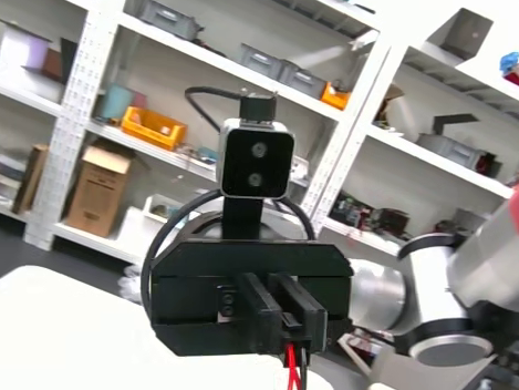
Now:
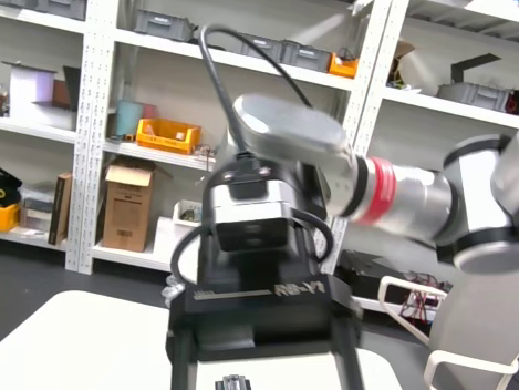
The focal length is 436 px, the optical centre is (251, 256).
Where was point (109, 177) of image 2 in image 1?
[86, 157]
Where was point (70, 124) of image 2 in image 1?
[56, 96]
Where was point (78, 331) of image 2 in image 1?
[37, 308]
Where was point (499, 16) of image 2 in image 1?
[484, 81]
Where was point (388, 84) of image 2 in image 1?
[374, 123]
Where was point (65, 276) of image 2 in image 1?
[23, 248]
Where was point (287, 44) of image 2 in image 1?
[286, 65]
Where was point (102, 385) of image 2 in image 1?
[55, 365]
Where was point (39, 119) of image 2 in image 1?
[25, 84]
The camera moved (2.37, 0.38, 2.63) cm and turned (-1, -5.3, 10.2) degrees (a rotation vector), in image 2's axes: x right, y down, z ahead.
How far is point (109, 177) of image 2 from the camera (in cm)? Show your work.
Match in image 1: (86, 157)
Lens distortion: small
Without the rotation = (86, 157) rotated by (1, 5.3, -10.2) degrees = (115, 179)
Shift in x = 115 - 109 = 6 px, too small to triangulate
Depth ~ 227.7 cm
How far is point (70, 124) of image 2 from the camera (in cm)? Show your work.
Match in image 1: (56, 96)
Lens distortion: small
Without the rotation = (56, 96) rotated by (1, 5.3, -10.2) degrees = (77, 126)
Shift in x = 77 - 70 = 7 px, too small to triangulate
Depth ~ 232.0 cm
